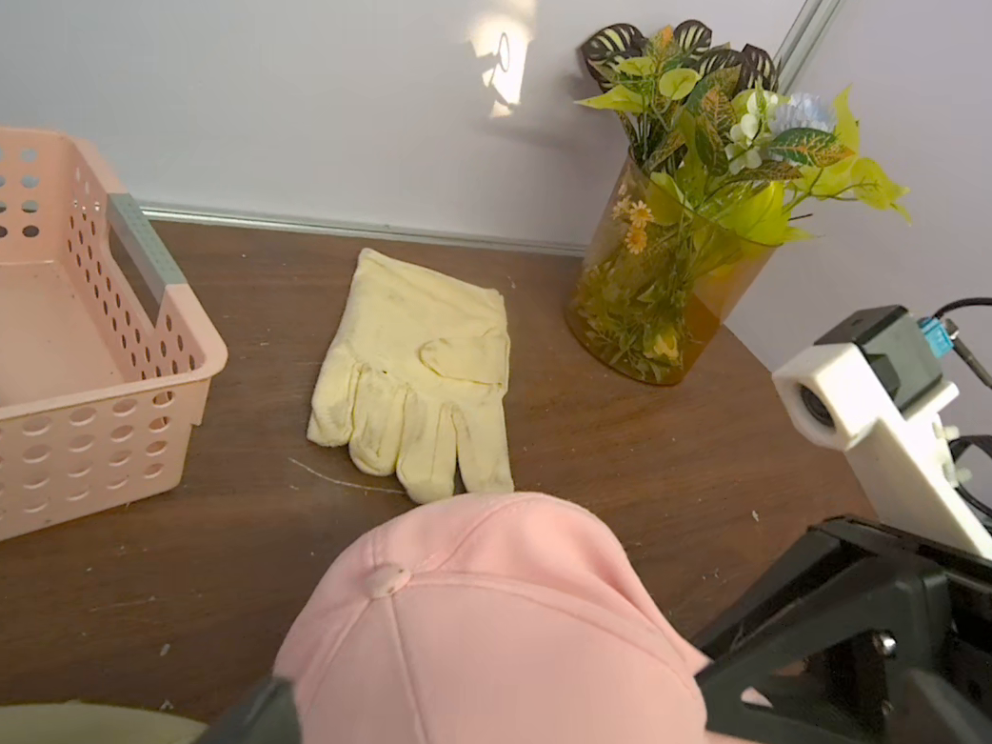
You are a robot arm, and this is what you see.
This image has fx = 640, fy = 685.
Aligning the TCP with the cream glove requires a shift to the left.
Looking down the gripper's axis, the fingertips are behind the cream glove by 35cm.
